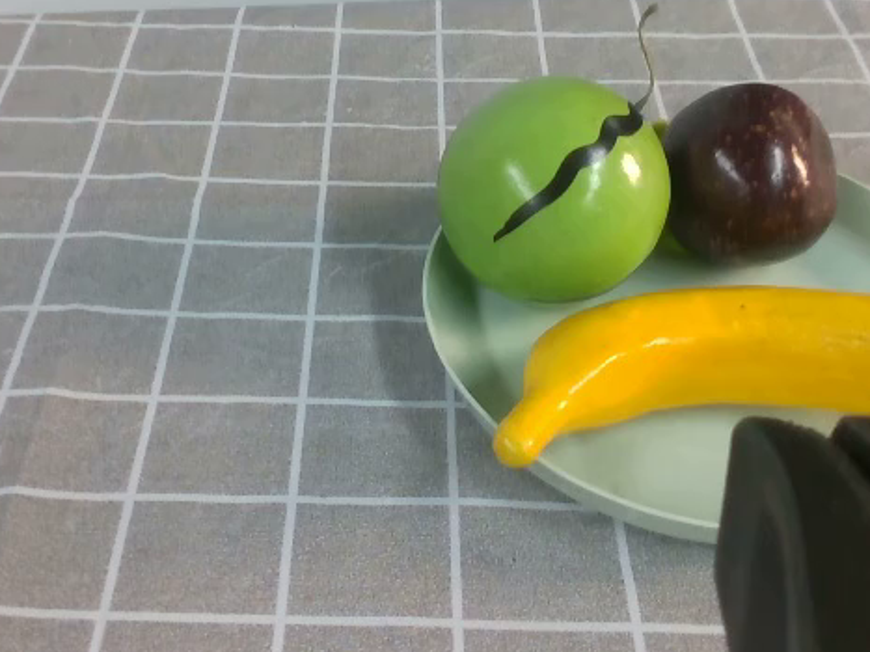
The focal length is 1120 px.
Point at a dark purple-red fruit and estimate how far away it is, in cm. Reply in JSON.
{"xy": [751, 164], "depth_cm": 39.3}
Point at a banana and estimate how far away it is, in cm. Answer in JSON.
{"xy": [859, 354], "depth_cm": 34.5}
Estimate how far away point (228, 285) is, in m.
0.43
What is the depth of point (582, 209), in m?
0.37
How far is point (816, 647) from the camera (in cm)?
6.9
